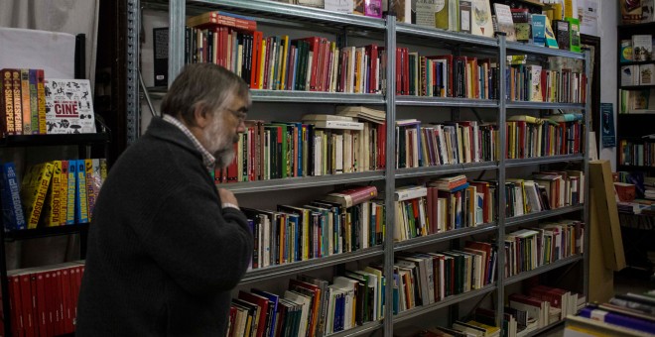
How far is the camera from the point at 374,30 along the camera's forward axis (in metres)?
3.34

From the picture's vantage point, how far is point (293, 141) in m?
2.82

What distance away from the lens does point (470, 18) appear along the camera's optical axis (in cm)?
380

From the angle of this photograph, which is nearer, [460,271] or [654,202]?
[460,271]

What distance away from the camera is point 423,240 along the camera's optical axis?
3.51m

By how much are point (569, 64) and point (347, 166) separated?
2.93 meters

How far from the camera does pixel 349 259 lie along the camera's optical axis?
3072mm

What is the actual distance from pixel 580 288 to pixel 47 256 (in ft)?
13.5

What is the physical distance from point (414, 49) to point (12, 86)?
8.30 feet

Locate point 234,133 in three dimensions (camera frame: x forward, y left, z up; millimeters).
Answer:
(1680, 258, 98)

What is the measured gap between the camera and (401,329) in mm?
3898

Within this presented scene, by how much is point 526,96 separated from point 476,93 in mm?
642

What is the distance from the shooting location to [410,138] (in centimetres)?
343

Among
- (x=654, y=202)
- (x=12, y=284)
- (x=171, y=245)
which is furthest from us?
(x=654, y=202)

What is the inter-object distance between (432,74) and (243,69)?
137 centimetres

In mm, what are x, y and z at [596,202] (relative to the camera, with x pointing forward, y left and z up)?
(4938, -2205, -280)

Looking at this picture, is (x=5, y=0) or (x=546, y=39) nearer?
(x=5, y=0)

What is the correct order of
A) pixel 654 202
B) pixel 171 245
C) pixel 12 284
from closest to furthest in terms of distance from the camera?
pixel 171 245
pixel 12 284
pixel 654 202

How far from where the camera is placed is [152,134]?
59.9 inches

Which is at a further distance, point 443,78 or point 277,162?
point 443,78

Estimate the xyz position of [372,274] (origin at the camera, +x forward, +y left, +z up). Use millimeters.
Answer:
(3270, -245, -573)

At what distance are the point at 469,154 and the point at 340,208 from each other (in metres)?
1.17

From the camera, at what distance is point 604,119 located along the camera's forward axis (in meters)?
5.96
